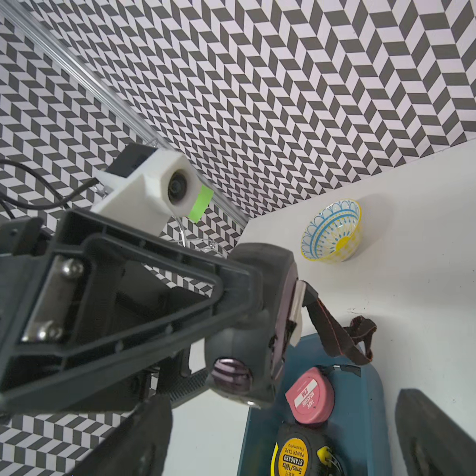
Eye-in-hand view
What forward advance puts the fingertips level with the tape measure?
A: 5.6 cm
B: 10.0 cm
C: 3.2 cm
Answer:
B
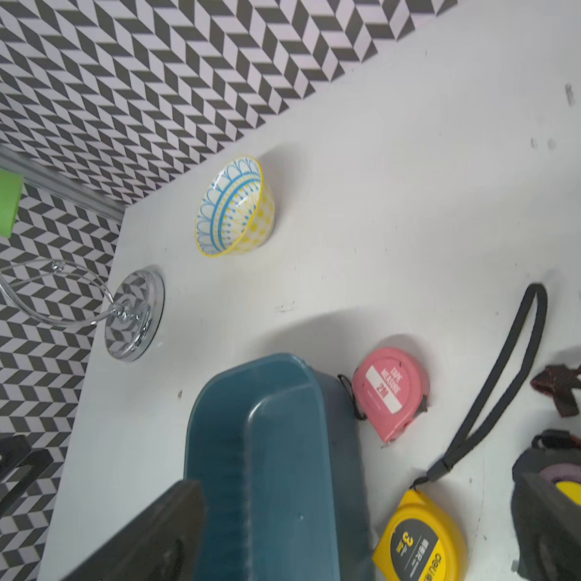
What forward advance puts the fingertips level with the small pink tape measure?
A: 27.3 cm
B: 14.0 cm
C: 53.3 cm
D: 104.2 cm
Answer:
B
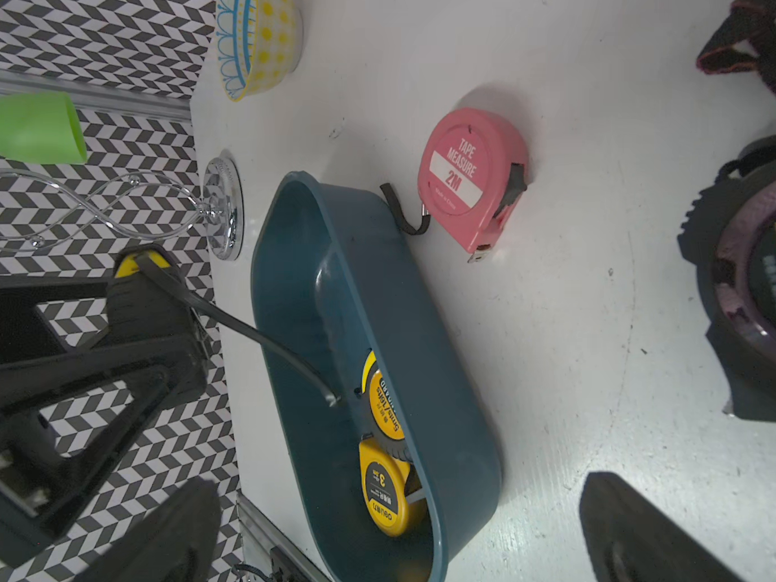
What forward advance puts the fingertips level with the small pink tape measure?
A: 3.3 cm
B: 6.4 cm
C: 12.3 cm
Answer:
C
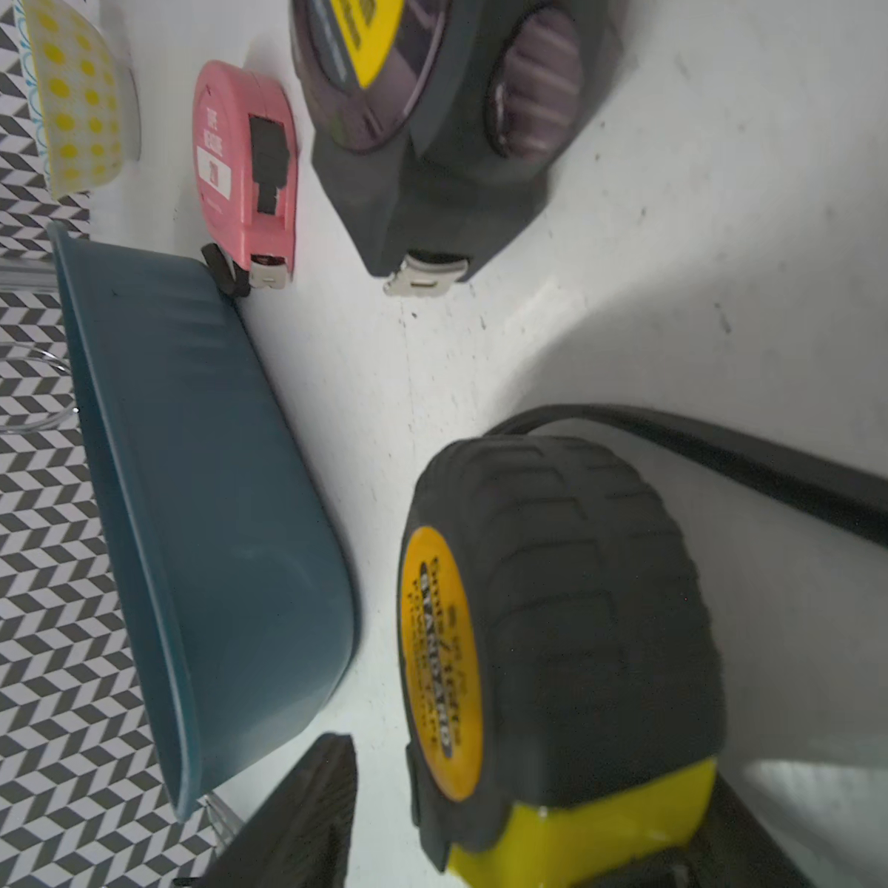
What forward advance puts the fingertips level with the small pink tape measure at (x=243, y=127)?
A: 23.2 cm
B: 6.3 cm
C: 12.1 cm
Answer:
C
